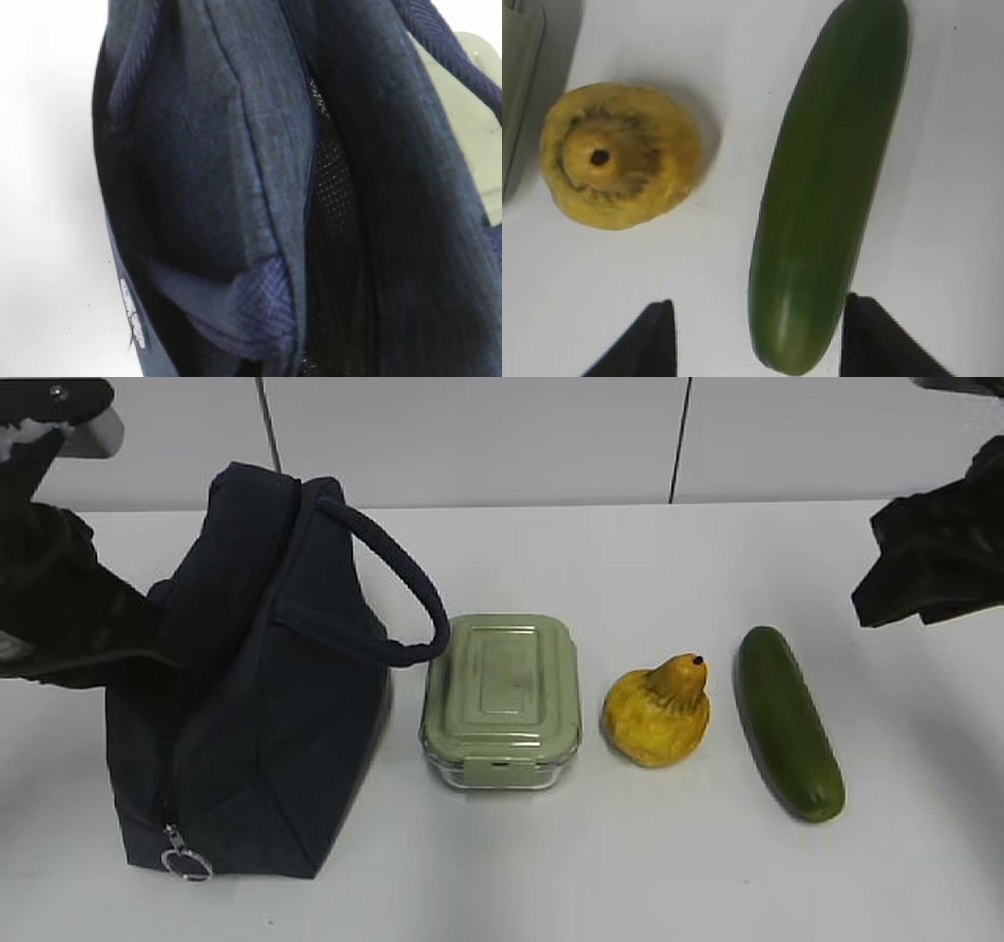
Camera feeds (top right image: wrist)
Question: Before I do anything, I need to know how wide the pear located at (618, 155) is. Use a full sentence.
Answer: To fit around the pear located at (618, 155), the fingers should spread 7.3 centimetres.

Question: Looking at this photo, what's the depth of the cucumber located at (820, 174)? Use a full sentence.
Answer: The camera's distance to the cucumber located at (820, 174) comes out to 24.7 centimetres.

